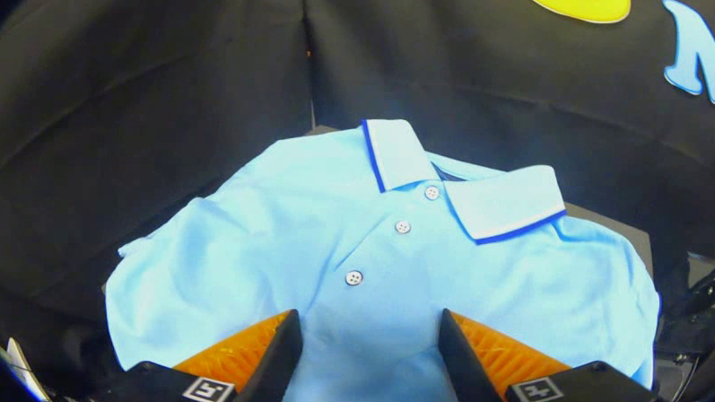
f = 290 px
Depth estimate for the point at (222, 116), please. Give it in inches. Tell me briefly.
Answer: About 26.0 inches from the camera.
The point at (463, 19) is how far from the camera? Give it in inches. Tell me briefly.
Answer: Approximately 20.3 inches.
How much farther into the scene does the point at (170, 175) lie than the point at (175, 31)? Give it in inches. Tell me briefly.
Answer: Approximately 7.9 inches.
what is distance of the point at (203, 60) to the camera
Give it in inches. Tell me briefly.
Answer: The depth is 21.2 inches.
